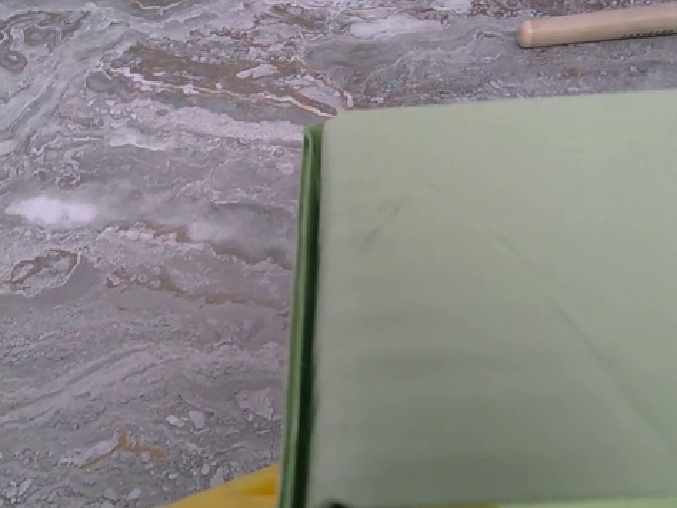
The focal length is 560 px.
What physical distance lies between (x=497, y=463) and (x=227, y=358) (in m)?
0.124

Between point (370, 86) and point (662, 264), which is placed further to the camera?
point (370, 86)

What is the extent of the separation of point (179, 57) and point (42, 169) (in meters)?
0.077

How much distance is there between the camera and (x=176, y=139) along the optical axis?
8.21 inches

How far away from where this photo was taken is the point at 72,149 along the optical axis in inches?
8.18

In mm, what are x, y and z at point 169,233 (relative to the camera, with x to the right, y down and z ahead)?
(-55, -7, 181)

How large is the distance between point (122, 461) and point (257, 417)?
3.5 cm

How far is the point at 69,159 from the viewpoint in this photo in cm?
20.4

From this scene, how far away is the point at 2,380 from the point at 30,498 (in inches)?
1.44

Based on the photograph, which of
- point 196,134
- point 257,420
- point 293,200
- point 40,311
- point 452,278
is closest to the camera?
point 452,278

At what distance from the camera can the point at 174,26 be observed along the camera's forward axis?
25.5 cm

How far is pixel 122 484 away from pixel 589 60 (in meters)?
0.222

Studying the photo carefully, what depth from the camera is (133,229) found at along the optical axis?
0.598 ft

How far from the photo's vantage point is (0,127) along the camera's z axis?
0.218 meters

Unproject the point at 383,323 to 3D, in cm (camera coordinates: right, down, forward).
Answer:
(0.3, 0.5, 4.2)

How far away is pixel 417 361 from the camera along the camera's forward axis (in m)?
0.040

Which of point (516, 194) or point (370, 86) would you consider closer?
point (516, 194)

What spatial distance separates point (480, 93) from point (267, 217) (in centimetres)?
9.7

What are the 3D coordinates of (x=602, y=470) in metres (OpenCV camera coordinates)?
(0.017, 0.014, 0.036)

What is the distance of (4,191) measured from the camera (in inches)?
7.71

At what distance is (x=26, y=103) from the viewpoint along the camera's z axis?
226 millimetres

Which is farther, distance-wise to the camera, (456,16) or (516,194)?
(456,16)

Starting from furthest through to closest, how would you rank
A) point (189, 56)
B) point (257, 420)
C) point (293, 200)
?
point (189, 56) > point (293, 200) > point (257, 420)
